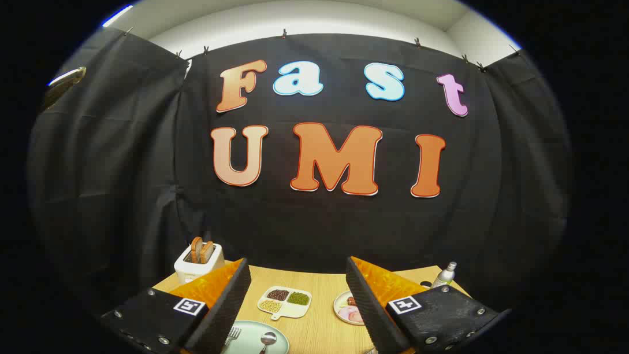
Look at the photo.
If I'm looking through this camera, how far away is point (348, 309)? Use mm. 440 mm
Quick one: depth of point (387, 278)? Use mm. 102 mm
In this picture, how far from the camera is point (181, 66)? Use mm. 742 mm
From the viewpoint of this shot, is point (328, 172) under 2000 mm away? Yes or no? yes
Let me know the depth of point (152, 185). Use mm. 717 mm
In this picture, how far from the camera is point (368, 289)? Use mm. 92 mm
